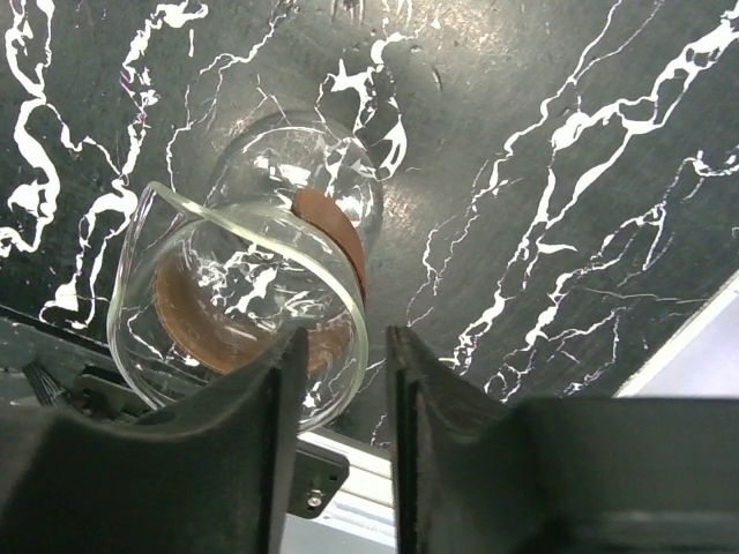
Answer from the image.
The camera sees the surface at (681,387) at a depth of 0.309 meters.
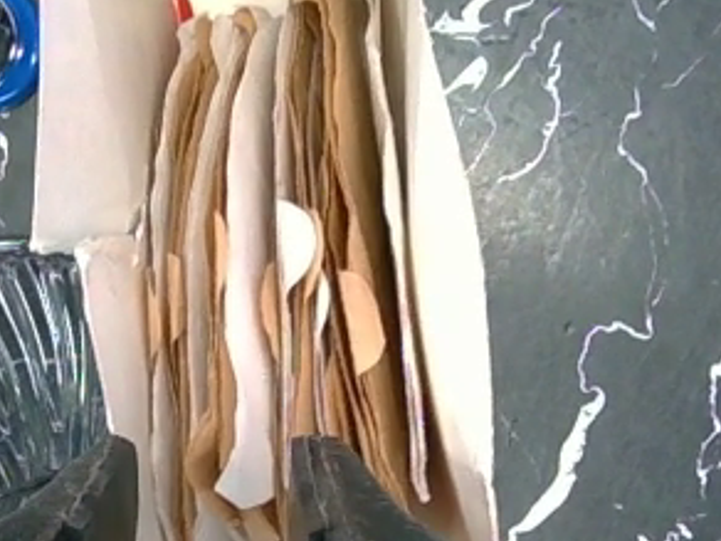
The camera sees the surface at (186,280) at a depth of 0.162 meters.
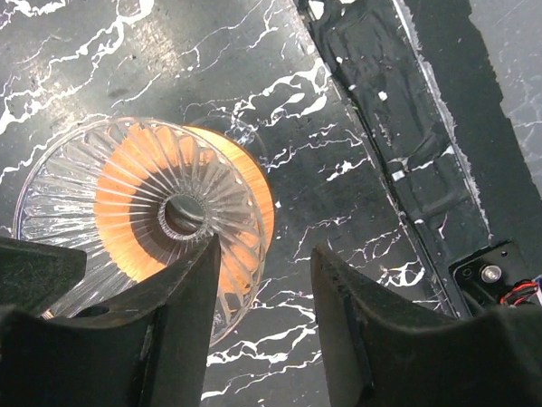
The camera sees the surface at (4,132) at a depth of 0.323 meters.
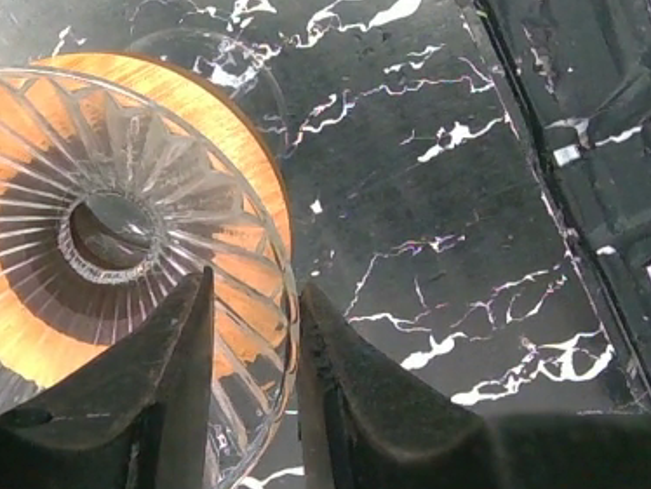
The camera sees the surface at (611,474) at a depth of 0.034 meters.
